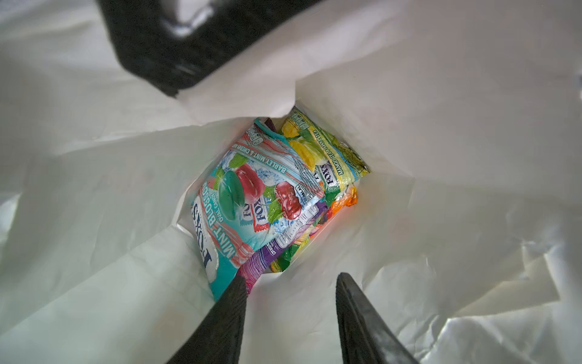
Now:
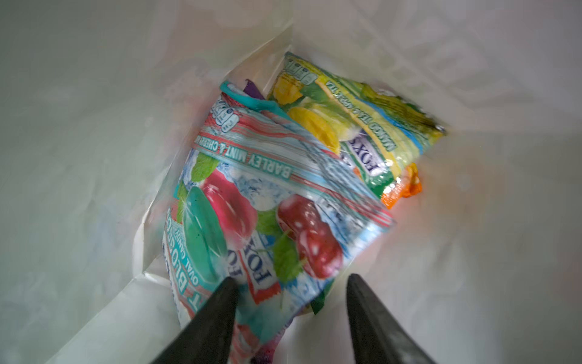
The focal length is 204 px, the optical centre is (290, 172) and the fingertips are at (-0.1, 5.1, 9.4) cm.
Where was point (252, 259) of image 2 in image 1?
[257, 208]
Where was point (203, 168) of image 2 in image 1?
[238, 161]
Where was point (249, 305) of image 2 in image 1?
[251, 232]
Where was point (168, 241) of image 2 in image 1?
[202, 201]
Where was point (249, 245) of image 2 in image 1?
[257, 201]
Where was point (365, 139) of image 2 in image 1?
[328, 166]
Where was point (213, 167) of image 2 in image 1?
[244, 161]
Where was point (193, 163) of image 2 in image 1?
[231, 158]
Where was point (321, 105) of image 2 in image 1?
[308, 143]
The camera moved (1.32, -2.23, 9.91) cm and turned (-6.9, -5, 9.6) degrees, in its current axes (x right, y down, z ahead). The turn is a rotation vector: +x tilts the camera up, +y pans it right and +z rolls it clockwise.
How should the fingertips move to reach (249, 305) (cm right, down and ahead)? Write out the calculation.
In image 1: (251, 232)
Lens distortion: small
With the camera's turn undone = (251, 232) rotated by (6.9, 5, -9.6) degrees = (278, 210)
Disparity in y = 210 − 305 = -95 px
Pixels from centre = 210 − 172 = 38 px
Depth = (focal length × move down − pixels from centre × move ahead) ÷ disparity = (204 × (-2.23) − 38 × 9.91) ÷ (-95) = (-454.92 − 376.58) ÷ (-95) = -831.5 ÷ (-95) = 8.8 cm
Right of the camera ≈ -1.8 cm
Down from the camera ≈ 5.4 cm
From the fingertips = (right, down, depth) − fingertips = (-1.8, 5.4, 8.8) − (-0.1, 5.1, 9.4) = (-1.7, 0.3, -0.6) cm
Between the fingers? yes
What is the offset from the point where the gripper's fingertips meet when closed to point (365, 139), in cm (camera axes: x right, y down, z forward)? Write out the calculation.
In image 1: (328, 166)
Lens distortion: small
With the camera's turn undone = (328, 166) rotated by (6.9, 5, -9.6) degrees = (344, 133)
Disparity in x = 344 − 365 = -21 px
Pixels from centre = 344 − 290 = 54 px
Depth = (focal length × move right − pixels from centre × move ahead) ÷ disparity = (204 × 1.32 − 54 × 9.91) ÷ (-21) = (269.28 − 535.14) ÷ (-21) = -265.86 ÷ (-21) = 12.7 cm
Right of the camera ≈ 4.6 cm
Down from the camera ≈ -1.9 cm
From the fingertips = (right, down, depth) − fingertips = (4.6, -1.9, 12.7) − (-0.1, 5.1, 9.4) = (4.7, -7.0, 3.3) cm
Between the fingers? no
